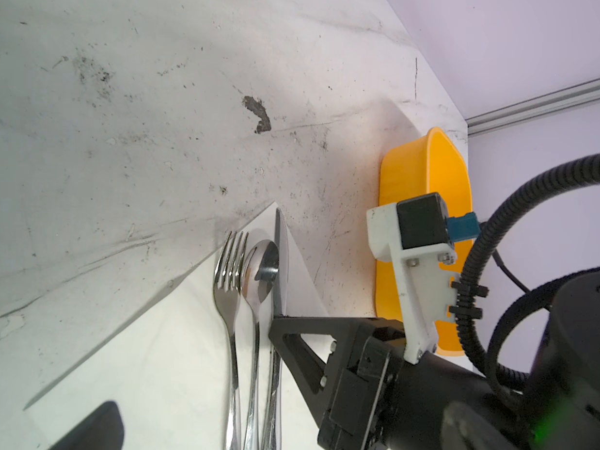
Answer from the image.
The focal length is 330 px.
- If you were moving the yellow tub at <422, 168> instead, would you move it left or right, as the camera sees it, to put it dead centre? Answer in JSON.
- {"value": "left"}
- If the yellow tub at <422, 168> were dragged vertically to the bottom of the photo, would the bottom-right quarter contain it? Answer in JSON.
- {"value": "yes"}
